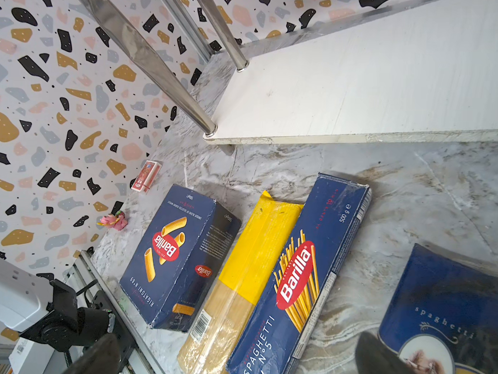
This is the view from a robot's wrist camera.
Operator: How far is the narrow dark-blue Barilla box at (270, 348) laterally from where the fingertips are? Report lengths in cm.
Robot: 3.5 cm right
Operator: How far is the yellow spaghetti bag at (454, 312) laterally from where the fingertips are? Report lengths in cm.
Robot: 18.9 cm right
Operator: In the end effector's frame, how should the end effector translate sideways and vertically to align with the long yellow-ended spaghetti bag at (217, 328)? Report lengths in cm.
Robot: 2.9 cm left, then 19.8 cm down
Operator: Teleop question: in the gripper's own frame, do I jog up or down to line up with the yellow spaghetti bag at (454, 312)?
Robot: down
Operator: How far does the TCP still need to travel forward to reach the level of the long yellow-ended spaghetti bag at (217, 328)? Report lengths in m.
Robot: 0.165 m
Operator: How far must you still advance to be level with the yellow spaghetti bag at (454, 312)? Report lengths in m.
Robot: 0.090 m
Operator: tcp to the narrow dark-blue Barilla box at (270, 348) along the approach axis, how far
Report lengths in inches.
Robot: 4.5 in
